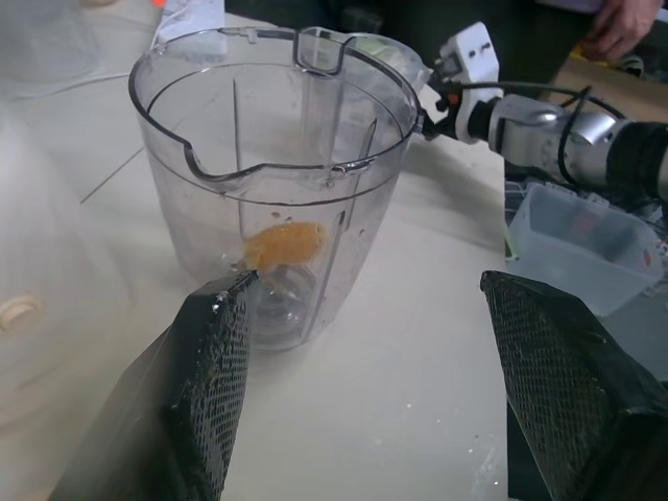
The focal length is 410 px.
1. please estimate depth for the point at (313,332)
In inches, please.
11.1 inches
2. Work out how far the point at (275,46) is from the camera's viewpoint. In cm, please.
22.9 centimeters
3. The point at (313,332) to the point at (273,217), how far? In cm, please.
13.3 centimeters
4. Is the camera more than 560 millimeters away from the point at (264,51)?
No
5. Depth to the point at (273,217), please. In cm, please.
16.8 centimeters
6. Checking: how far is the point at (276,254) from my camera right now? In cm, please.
19.1 centimeters
